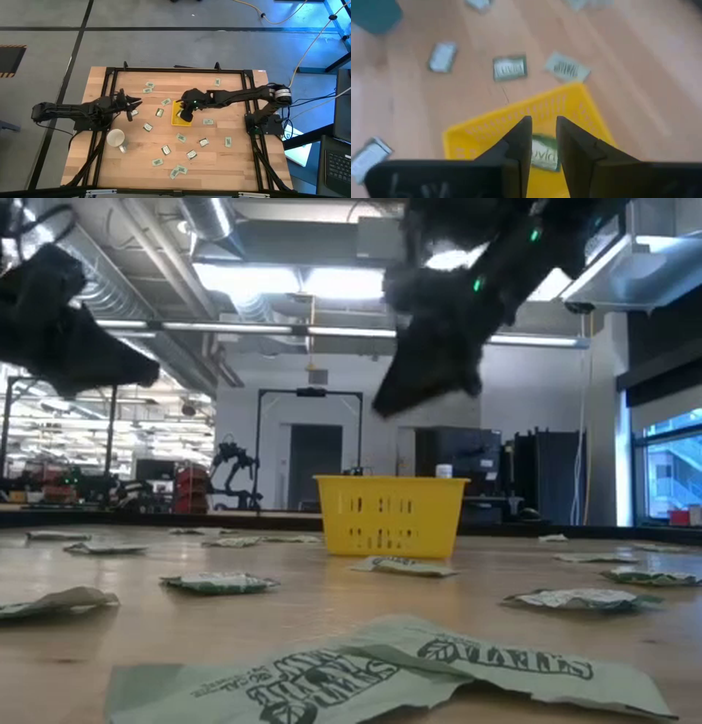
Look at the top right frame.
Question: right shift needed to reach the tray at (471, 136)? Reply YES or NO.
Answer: NO

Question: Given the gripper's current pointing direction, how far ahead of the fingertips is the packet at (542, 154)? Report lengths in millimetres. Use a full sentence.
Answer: Along the gripper's pointing direction, the packet at (542, 154) lies ahead of the fingertips by 70mm.

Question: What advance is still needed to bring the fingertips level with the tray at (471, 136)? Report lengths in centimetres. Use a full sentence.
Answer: The gripper's remaining advance to be level with the tray at (471, 136) is 7.5cm.

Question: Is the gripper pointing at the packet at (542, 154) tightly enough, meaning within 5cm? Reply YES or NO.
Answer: NO

